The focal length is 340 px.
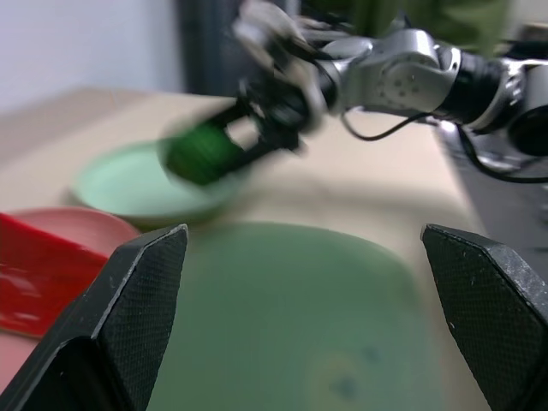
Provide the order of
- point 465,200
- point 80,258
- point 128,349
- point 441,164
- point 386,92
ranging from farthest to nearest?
point 441,164 > point 465,200 > point 386,92 > point 80,258 > point 128,349

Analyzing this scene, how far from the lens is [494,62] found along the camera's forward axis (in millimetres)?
309

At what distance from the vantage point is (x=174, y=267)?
91 millimetres

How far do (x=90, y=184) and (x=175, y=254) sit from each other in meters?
0.35

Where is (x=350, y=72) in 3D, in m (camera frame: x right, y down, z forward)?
(0.071, -0.126, 0.312)

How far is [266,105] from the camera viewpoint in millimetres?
281

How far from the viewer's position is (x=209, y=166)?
279mm

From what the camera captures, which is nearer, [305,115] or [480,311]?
[480,311]

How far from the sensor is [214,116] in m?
0.31

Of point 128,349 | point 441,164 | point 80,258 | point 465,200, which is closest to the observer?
point 128,349

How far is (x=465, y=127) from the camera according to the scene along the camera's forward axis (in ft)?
1.12

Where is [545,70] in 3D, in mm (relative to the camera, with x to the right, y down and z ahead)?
(245, -124, 300)

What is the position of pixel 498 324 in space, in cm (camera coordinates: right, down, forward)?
(4.6, 2.4, 6.8)

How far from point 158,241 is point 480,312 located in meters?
0.07

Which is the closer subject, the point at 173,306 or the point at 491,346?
the point at 491,346

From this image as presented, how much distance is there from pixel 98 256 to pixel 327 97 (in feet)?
0.76

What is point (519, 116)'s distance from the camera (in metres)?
0.30

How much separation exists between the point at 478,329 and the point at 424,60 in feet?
0.92

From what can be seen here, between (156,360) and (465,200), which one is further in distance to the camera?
(465,200)

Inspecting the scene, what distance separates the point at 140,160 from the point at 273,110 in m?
0.26

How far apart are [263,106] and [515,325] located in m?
0.25

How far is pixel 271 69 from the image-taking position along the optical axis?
0.28m

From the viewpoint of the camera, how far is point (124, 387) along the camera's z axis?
62 mm
